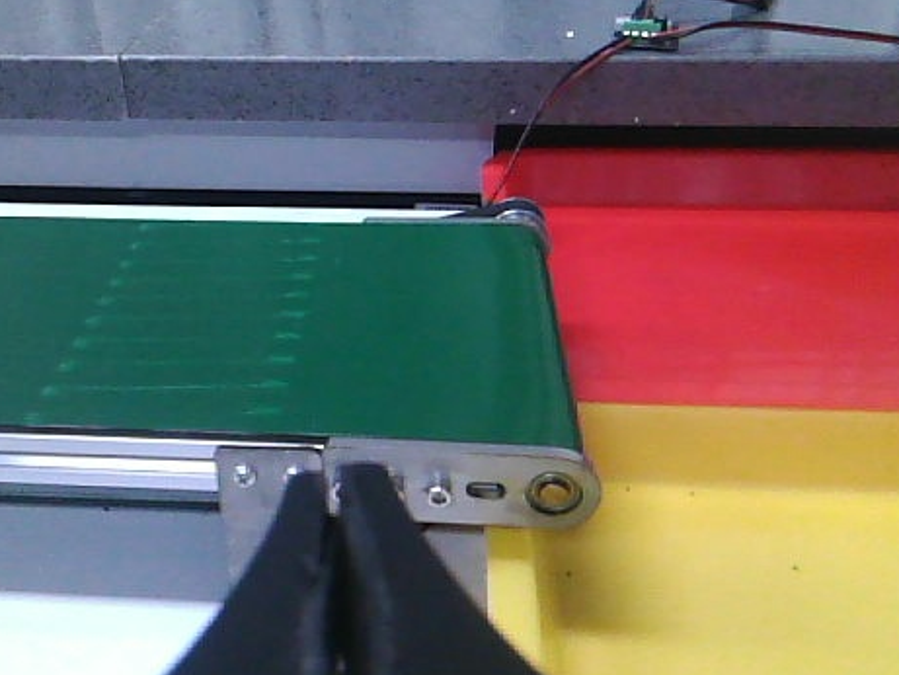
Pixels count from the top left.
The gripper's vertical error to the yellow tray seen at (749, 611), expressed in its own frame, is 13.8 centimetres down.
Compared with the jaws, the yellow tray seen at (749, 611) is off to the right.
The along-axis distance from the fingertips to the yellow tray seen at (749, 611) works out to 15.9 centimetres.
